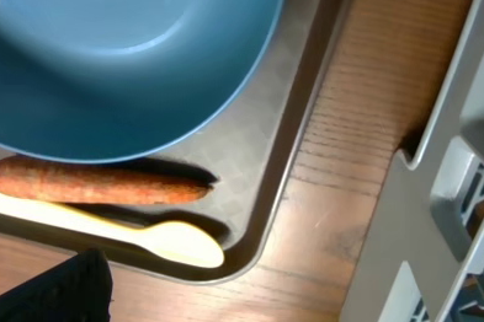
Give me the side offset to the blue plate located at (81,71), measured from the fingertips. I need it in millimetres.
120 millimetres to the left.
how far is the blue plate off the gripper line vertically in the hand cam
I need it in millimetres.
12 millimetres up.
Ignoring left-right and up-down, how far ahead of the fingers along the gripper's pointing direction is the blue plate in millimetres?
Approximately 141 millimetres.
